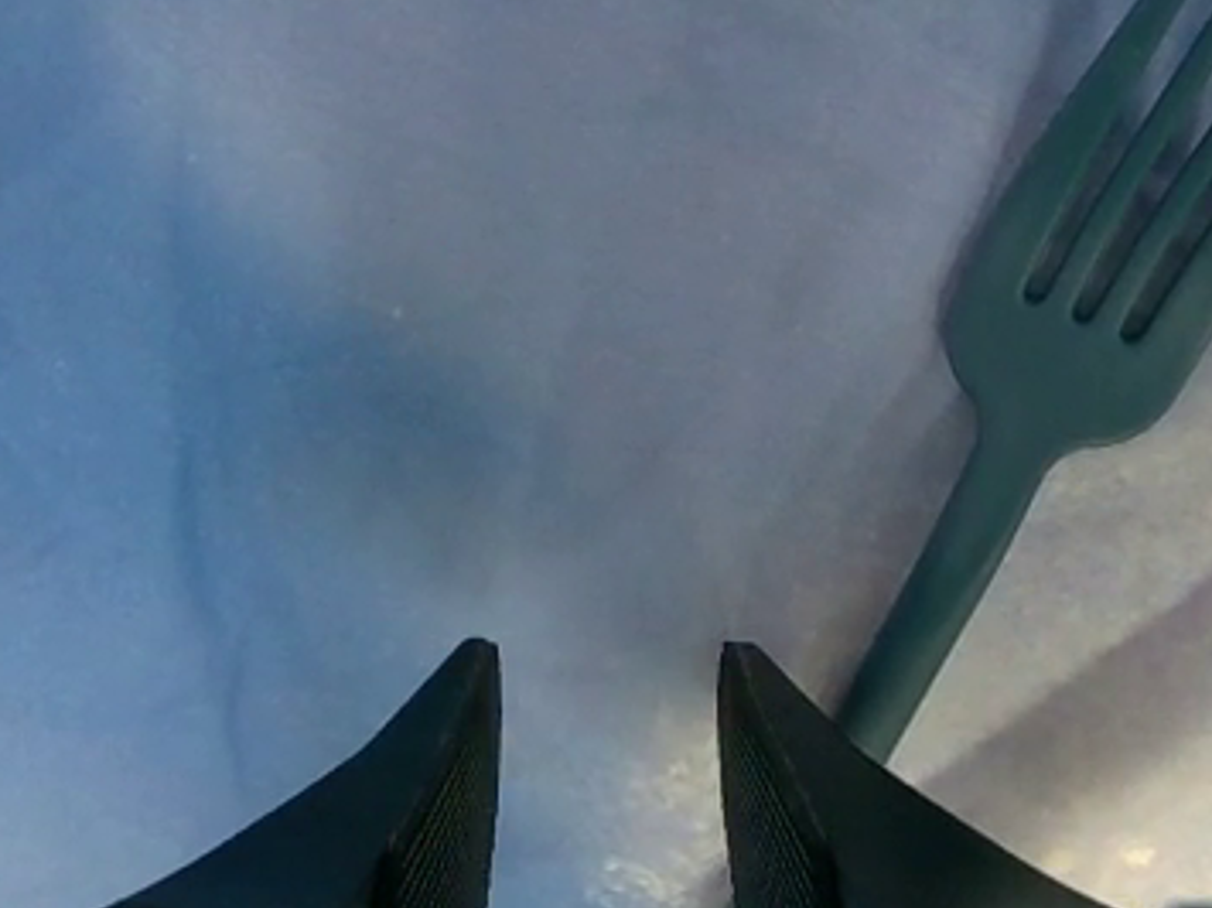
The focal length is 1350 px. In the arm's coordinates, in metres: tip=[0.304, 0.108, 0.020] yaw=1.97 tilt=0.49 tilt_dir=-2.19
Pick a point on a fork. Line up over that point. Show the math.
Fork: pixel (1097, 288)
Spot straight below the gripper: (620, 651)
Error right in the image: about 0.045 m
Error up in the image: about 0.048 m
Image right, in the arm's axes = (cos(yaw), sin(yaw)) = (cos(1.97), sin(1.97)) = (-0.389, 0.921)
Image up, in the arm's axes = (-sin(yaw), cos(yaw)) = (-0.921, -0.389)
Move = error right * image right + error up * image up = 0.045 * (-0.389, 0.921) + 0.048 * (-0.921, -0.389) = (-0.062, 0.023) m
New position = tip + move = (0.304, 0.108) + (-0.062, 0.023) = (0.242, 0.131) m
Distance to move = sqrt((-0.062)^2 + 0.023^2) = 0.066 m
Lined up before the move (within 0.02 m)? 0.066 >= 0.02, so no
